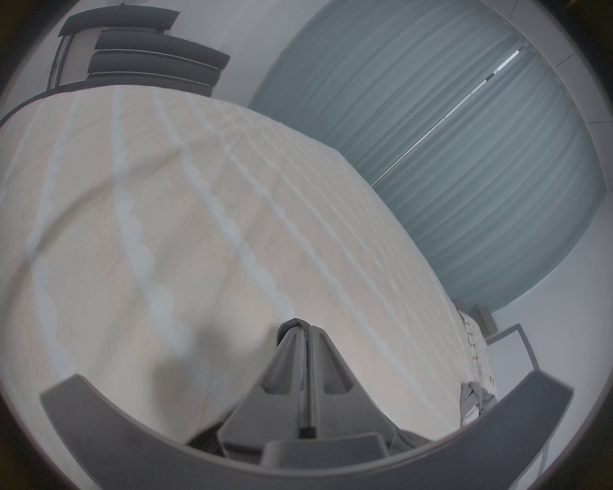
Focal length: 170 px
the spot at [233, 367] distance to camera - 8 cm
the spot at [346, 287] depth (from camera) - 21 cm
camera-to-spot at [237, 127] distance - 28 cm
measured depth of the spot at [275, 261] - 16 cm
